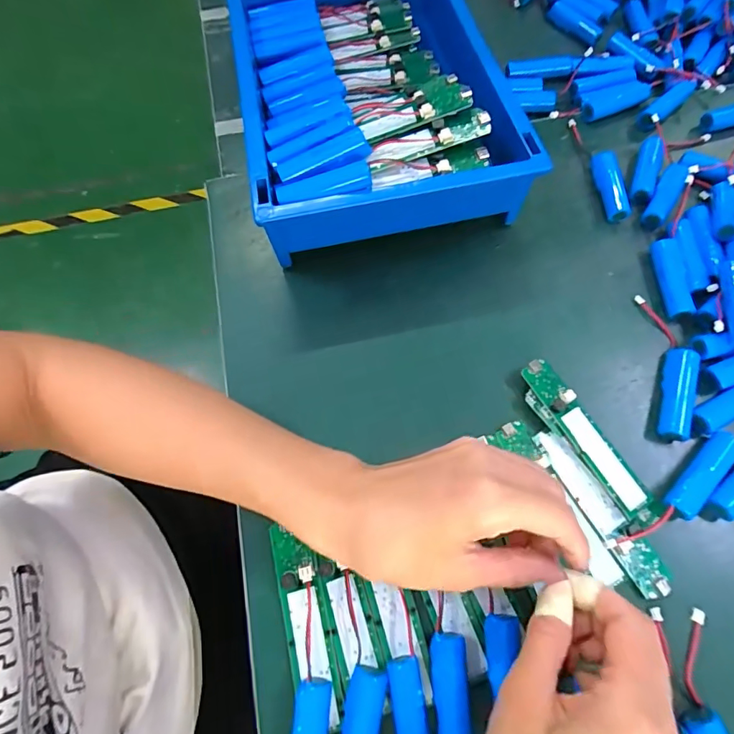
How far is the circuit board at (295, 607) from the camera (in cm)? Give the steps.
Endpoints: (297, 540), (329, 733)
Real size ≈ 11.9 cm
Size in the image = √((329 - 297)² + (733 - 540)²) = 196 px
Focal length ≈ 460 px
Depth = focal length × real size / size in the image = 460 × 11.9 / 196 = 27.9 cm
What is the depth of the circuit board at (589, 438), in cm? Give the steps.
Endpoints: (524, 368), (654, 519)
Real size ≈ 14.1 cm
Size in the image = √((654 - 524)² + (519 - 368)²) = 199 px
Depth = focal length × real size / size in the image = 460 × 14.1 / 199 = 32.6 cm
